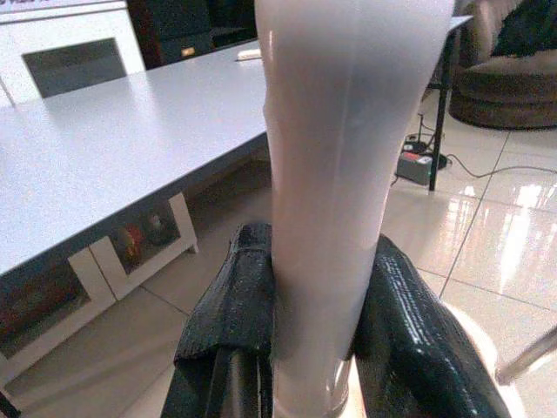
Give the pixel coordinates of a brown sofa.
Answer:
[509, 74]

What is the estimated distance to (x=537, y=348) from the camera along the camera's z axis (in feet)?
1.223

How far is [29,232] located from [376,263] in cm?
29.9

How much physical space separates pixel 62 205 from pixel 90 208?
1.34 inches

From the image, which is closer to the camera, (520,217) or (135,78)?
(135,78)

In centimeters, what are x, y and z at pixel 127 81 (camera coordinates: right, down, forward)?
(-36.5, -30.5, 83.7)

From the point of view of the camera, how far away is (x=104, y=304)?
1050mm

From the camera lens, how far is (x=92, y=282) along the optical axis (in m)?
1.002

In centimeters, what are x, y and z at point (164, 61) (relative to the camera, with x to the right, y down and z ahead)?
(-34.6, -43.9, 104.3)

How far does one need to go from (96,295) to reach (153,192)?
868 millimetres

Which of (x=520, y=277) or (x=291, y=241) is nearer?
(x=291, y=241)

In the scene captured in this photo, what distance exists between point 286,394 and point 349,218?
2.12 inches

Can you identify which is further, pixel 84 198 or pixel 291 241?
pixel 84 198

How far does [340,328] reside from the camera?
7.2 centimetres

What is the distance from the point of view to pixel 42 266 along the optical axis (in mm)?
256

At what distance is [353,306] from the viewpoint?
0.069 meters

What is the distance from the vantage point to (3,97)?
0.776 meters

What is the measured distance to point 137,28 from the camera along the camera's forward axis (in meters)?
0.987
